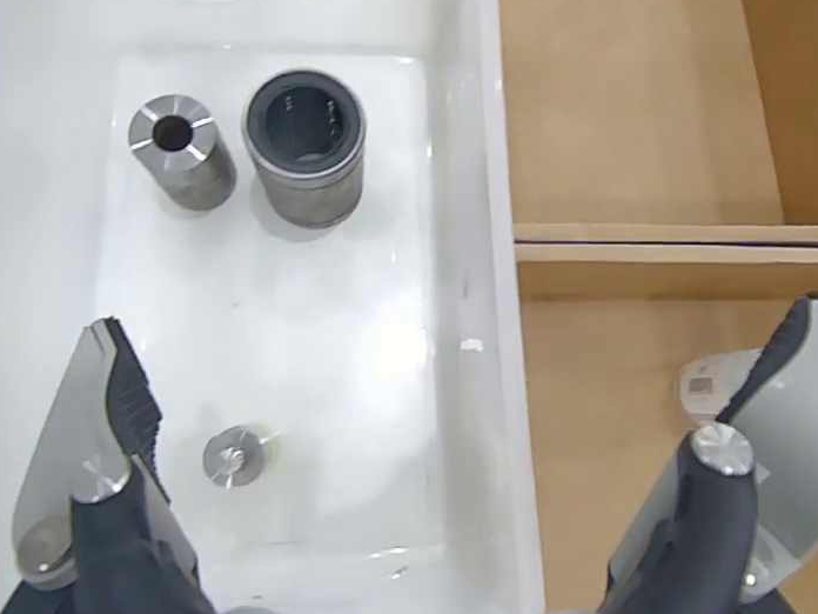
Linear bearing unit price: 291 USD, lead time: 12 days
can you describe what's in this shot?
An open two-finger gripper is over a white tray holding a few metal parts, with brown cardboard-like boxes to the right.
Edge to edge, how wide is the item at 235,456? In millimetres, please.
approx. 26 mm
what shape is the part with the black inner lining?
Hollow cylinder
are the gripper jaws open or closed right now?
Wide open
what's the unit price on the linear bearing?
The linear bearing costs 291 USD per unit.
